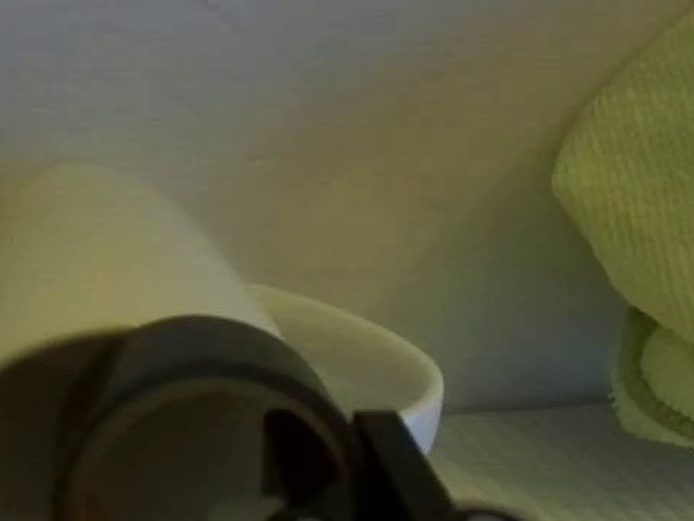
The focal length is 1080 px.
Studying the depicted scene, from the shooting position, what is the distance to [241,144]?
27.8 centimetres

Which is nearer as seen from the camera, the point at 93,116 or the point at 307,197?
the point at 93,116

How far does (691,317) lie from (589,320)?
6.5 centimetres

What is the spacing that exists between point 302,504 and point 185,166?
15.5 cm

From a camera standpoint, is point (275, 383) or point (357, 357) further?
point (357, 357)

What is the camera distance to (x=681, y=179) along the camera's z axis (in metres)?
0.273

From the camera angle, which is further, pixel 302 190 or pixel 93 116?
pixel 302 190

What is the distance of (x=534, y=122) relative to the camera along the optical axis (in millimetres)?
298

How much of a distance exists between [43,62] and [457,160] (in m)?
0.112

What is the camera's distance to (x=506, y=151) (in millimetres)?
300

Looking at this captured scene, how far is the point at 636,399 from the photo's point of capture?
0.291 metres

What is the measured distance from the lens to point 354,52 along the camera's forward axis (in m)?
0.275

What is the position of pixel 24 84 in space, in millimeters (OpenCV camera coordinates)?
(-78, -43, 255)

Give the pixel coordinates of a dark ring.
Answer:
(212, 344)

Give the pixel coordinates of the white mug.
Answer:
(79,267)

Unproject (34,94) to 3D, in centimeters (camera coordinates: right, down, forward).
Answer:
(-7.6, -4.1, 25.7)

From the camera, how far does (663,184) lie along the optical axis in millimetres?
274

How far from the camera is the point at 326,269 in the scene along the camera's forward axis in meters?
0.301

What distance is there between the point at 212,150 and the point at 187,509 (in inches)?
4.26
